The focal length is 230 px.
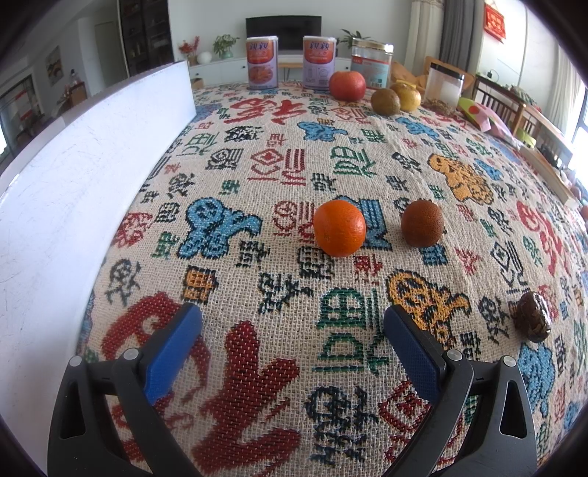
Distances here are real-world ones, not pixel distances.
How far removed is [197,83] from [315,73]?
2486 mm

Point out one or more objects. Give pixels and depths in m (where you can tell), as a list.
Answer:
- duller brownish-orange round fruit (421, 222): 0.125 m
- white box (73, 175)
- red apple (347, 84): 0.307 m
- woven patterned tablecloth (279, 367): 0.097 m
- yellow-orange round fruit (405, 95): 0.305 m
- clear jar (371, 62)

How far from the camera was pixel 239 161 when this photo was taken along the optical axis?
20.4 cm

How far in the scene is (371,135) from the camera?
247 millimetres

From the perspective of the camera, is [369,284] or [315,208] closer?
[369,284]

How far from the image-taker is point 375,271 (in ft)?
0.43

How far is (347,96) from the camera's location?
1.066ft

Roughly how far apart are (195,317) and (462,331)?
5.97 inches

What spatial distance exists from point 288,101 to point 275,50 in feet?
0.47

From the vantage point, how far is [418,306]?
0.11 metres

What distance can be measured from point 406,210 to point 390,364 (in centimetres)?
9.6

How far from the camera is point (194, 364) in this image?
0.314ft

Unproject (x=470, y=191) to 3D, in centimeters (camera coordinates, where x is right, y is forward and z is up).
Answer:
(19.4, 18.5, 5.6)

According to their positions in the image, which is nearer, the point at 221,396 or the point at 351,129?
the point at 221,396

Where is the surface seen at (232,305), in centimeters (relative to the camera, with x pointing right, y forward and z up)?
(-3.2, 11.7, -3.4)

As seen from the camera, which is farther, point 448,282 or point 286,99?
point 286,99

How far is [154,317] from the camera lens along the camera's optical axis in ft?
0.36

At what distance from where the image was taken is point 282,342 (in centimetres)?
10.5
